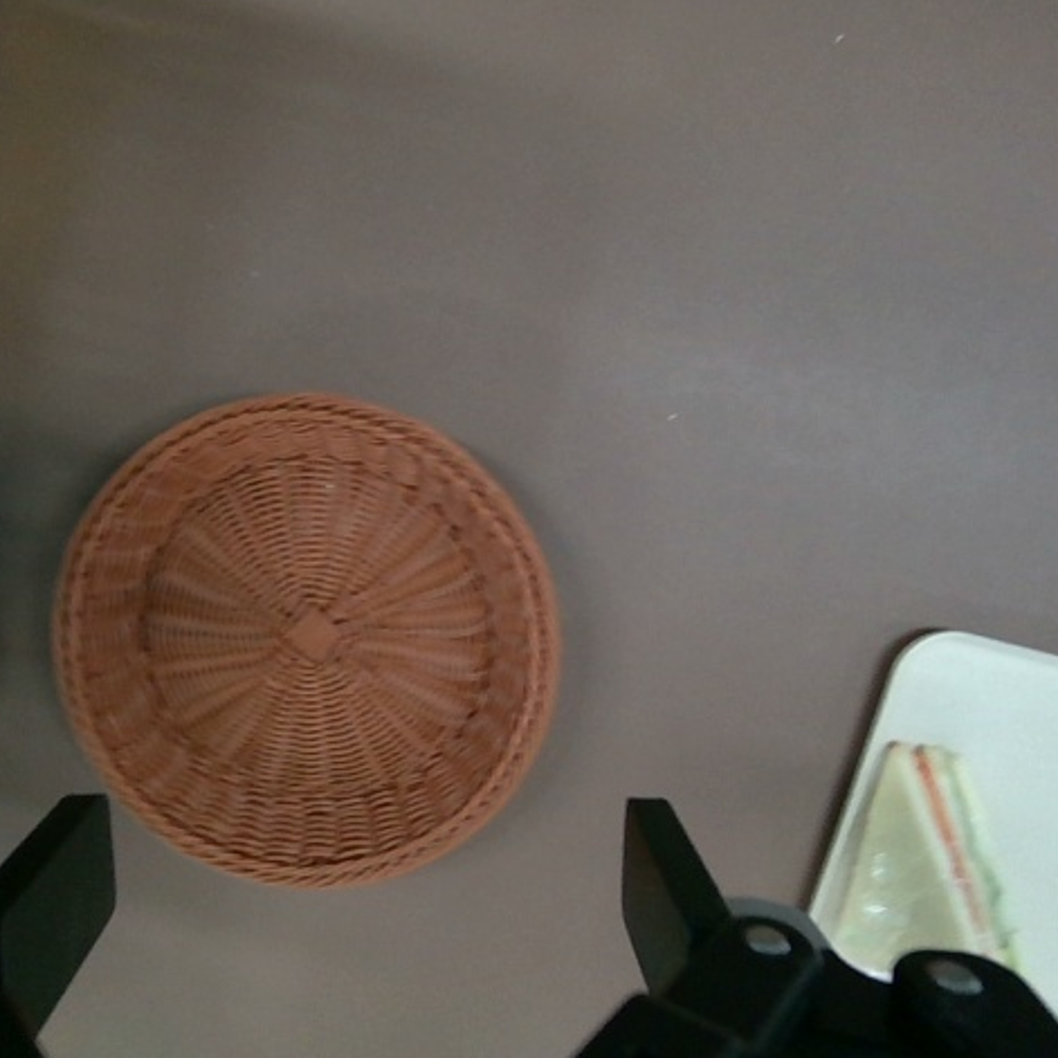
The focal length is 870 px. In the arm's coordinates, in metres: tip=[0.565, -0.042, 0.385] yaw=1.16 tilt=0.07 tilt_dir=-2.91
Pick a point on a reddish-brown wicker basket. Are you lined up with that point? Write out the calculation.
Reddish-brown wicker basket: pixel (306, 621)
Spot straight below the gripper: (441, 549)
Gap right in the picture ≈ -0.084 m
Gap up in the picture ≈ -0.045 m
Picture right, in the arm's axes = (cos(yaw), sin(yaw)) = (cos(1.16), sin(1.16)) = (0.399, 0.917)
Picture up, in the arm's axes = (-sin(yaw), cos(yaw)) = (-0.917, 0.399)
Move = gap right × picture right + gap up × picture up = -0.084 × (0.399, 0.917) + (-0.045) × (-0.917, 0.399) = (0.008, -0.095) m
New position = tip + move = (0.565, -0.042) + (0.008, -0.095) = (0.573, -0.137) m
Distance to move = √(0.008² + (-0.095)²) = 0.095 m
Lined up (within 0.02 m)? 0.095 ≥ 0.02, so no
